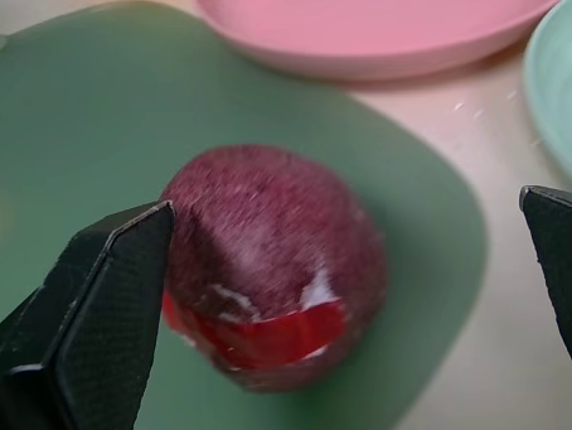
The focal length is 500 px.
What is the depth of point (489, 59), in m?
0.22
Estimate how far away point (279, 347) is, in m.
0.11
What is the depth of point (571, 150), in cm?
16.3
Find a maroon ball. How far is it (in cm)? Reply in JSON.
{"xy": [275, 281], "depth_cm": 10.4}
